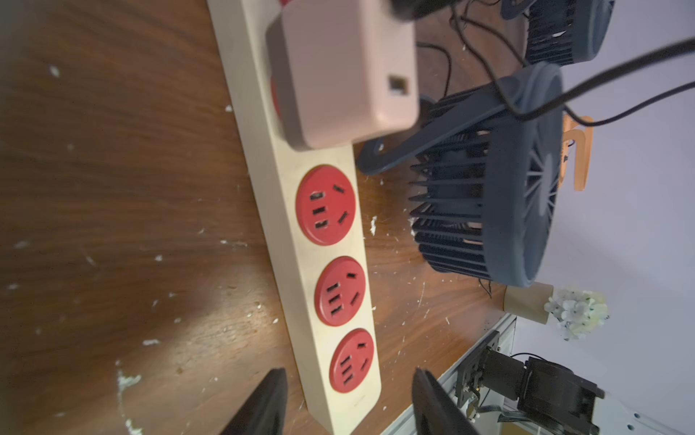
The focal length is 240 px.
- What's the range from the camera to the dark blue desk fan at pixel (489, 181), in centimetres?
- Close to 12.9 cm.
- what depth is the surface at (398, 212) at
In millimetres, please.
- About 223 mm from the camera.
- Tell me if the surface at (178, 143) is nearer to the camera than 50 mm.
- No
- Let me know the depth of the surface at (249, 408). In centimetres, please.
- Roughly 7.0 cm from the viewpoint.
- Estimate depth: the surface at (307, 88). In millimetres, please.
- About 85 mm from the camera.
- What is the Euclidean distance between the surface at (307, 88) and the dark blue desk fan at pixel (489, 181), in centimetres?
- roughly 10.2 cm
